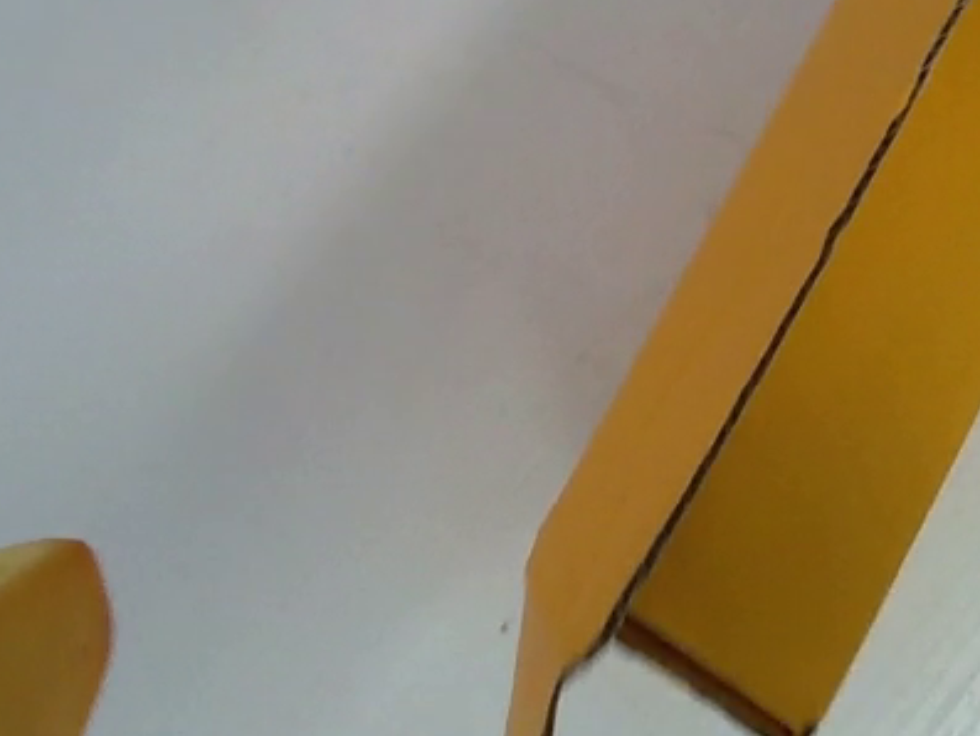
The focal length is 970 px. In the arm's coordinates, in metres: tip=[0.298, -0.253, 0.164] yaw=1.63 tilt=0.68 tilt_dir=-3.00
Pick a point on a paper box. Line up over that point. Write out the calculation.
Paper box: at (731, 524)
Going straight down, the gripper lands at: (643, 500)
Error right in the picture ≈ 0.015 m
Error up in the picture ≈ 0.002 m
Picture right, in the arm's axes = (cos(yaw), sin(yaw)) = (cos(1.63), sin(1.63)) = (-0.059, 0.998)
Picture up, in the arm's axes = (-sin(yaw), cos(yaw)) = (-0.998, -0.059)
Move = error right · picture right + error up · picture up = 0.015 · (-0.059, 0.998) + 0.002 · (-0.998, -0.059) = (-0.003, 0.015) m
New position = tip + move = (0.298, -0.253) + (-0.003, 0.015) = (0.295, -0.238) m
Length of the move = √((-0.003)² + 0.015²) = 0.015 m
Lined up before the move (within 0.02 m)? 0.015 < 0.02, so yes
